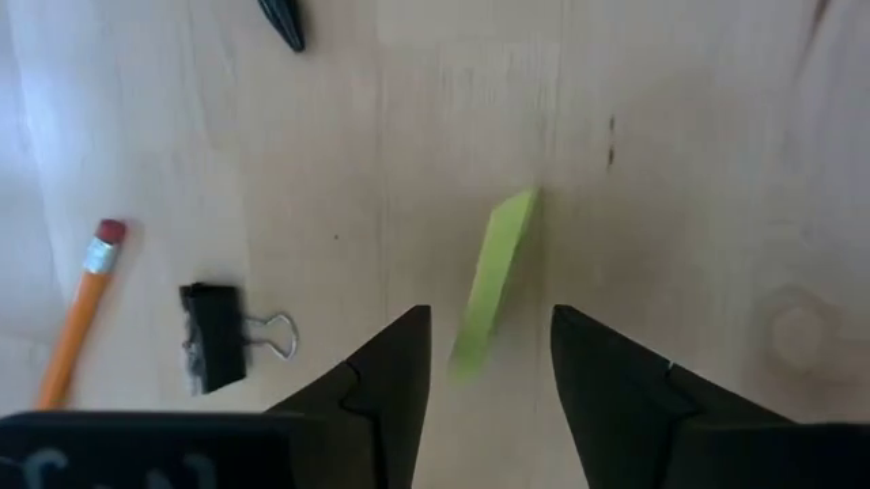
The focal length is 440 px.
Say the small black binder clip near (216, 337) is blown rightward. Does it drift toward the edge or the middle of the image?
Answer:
the middle
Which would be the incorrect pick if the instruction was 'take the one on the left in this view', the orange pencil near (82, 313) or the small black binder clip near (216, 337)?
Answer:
the small black binder clip
